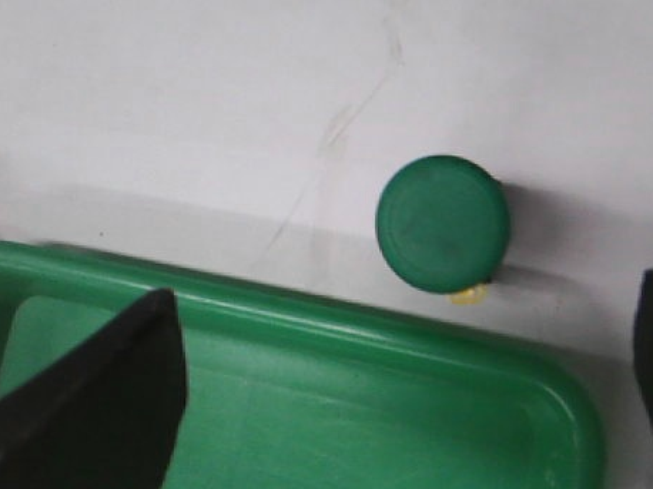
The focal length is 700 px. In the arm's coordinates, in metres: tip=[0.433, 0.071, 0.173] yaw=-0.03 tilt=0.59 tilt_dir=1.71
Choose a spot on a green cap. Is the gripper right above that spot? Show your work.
Green cap: at (445, 223)
Where the gripper would land: (464, 313)
Offset right in the image ≈ -0.001 m
Offset up in the image ≈ 0.026 m
Image right, in the arm's axes = (cos(yaw), sin(yaw)) = (cos(-0.03), sin(-0.03)) = (1.000, -0.030)
Image up, in the arm's axes = (-sin(yaw), cos(yaw)) = (0.030, 1.000)
Move = offset right × image right + offset up × image up = -0.001 × (1.000, -0.030) + 0.026 × (0.030, 1.000) = (0.000, 0.026) m
New position = tip + move = (0.433, 0.071) + (0.000, 0.026) = (0.433, 0.097) m
Length of the move = √(0.000² + 0.026²) = 0.026 m
Lined up (within 0.02 m)? 0.026 ≥ 0.02, so no
